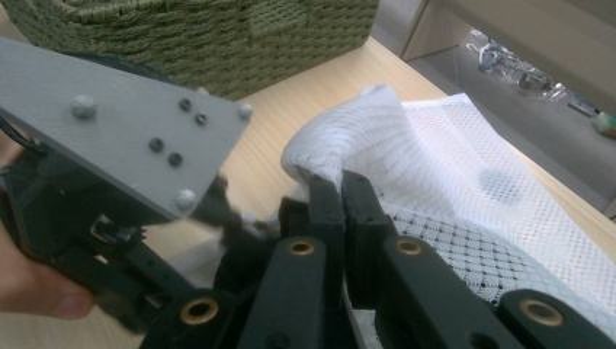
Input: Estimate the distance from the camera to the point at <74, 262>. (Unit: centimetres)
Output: 12.4cm
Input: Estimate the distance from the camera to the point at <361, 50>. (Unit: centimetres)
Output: 45.5cm
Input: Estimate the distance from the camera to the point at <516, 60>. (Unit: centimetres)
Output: 179.1cm
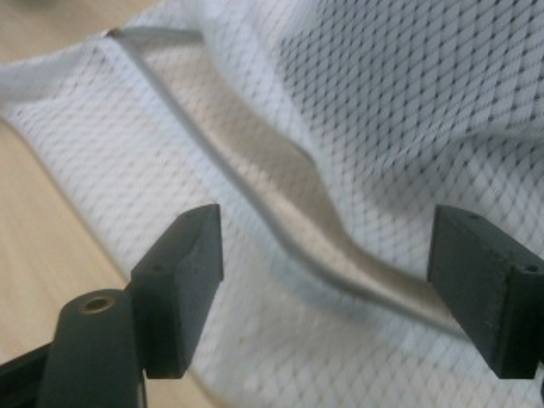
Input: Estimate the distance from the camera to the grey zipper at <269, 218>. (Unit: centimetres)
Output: 16.4cm
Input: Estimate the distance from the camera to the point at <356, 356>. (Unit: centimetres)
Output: 13.4cm
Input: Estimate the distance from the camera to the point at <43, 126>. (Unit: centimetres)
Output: 19.8cm
